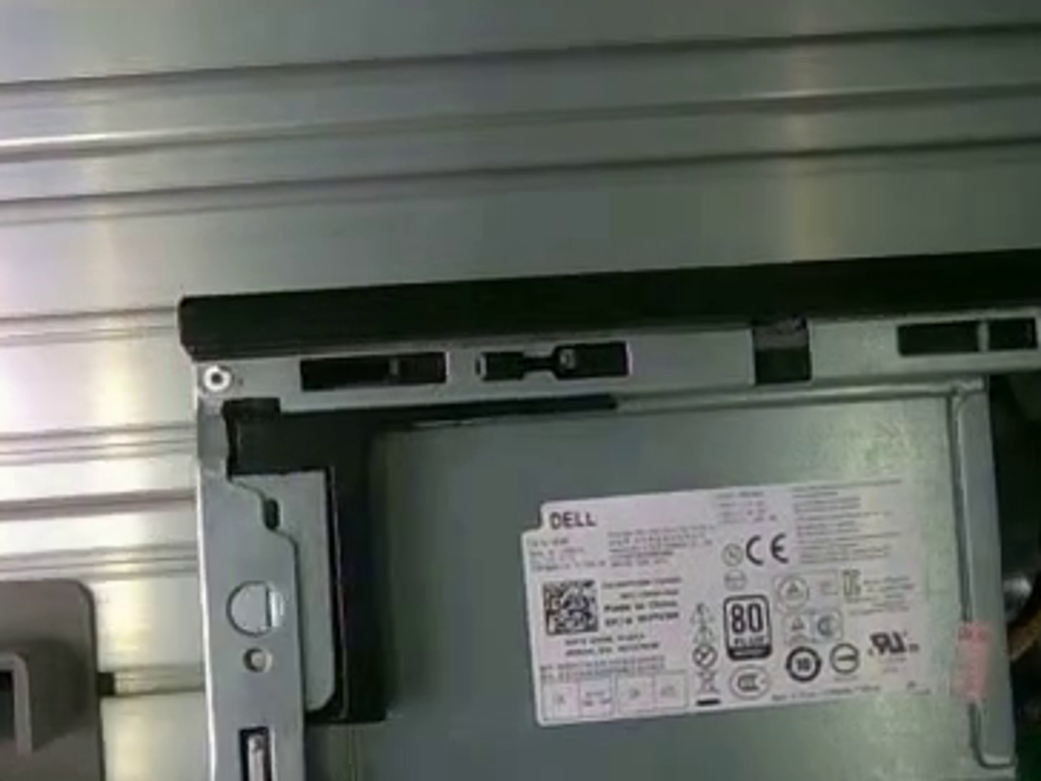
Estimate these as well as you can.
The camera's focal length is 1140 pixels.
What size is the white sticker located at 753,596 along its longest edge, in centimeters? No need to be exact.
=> Probably 8 cm.
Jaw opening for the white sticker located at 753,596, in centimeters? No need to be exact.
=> About 4 cm.
